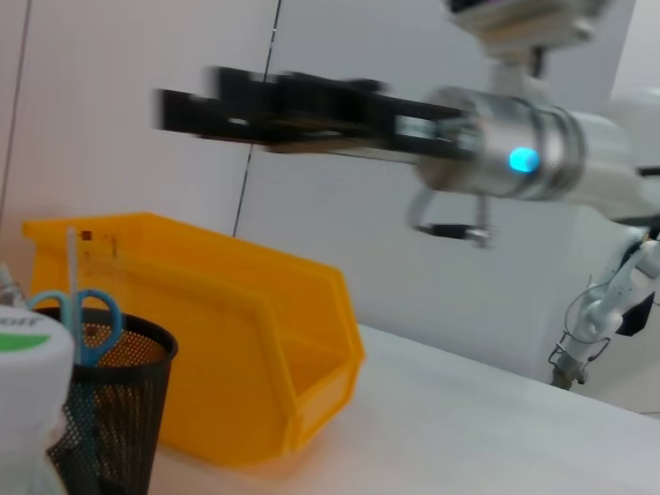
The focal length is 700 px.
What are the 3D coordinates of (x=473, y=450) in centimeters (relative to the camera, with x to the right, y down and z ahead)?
(11.3, 16.0, 55.8)

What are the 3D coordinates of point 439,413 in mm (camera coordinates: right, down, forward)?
(95, 145, 618)

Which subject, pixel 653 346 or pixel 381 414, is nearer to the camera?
pixel 381 414

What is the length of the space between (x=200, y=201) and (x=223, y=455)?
40.6 centimetres

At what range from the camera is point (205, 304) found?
1.380ft

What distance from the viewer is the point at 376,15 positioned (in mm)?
821

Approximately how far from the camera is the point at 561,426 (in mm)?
655

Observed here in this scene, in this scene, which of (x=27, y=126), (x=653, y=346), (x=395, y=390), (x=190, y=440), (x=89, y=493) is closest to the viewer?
(x=89, y=493)

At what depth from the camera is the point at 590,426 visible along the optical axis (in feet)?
2.20

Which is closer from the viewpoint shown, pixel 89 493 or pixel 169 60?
pixel 89 493

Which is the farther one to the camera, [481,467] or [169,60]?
[169,60]

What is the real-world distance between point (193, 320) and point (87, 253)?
8.2 cm

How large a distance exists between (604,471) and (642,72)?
214.5 cm

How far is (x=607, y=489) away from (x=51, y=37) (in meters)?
0.54

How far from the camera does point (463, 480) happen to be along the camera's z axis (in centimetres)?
50.6

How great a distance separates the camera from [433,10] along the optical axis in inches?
31.58

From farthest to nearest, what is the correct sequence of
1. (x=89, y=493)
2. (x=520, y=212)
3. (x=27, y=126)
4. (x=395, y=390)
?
1. (x=520, y=212)
2. (x=395, y=390)
3. (x=27, y=126)
4. (x=89, y=493)

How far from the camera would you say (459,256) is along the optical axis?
32.51 inches

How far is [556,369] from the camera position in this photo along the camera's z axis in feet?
6.53

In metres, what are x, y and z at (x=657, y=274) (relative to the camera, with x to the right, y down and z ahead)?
(0.819, 0.066, 1.791)

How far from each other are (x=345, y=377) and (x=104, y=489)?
213 millimetres

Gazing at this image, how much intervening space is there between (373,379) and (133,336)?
1.086 feet

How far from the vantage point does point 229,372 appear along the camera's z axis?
16.80 inches
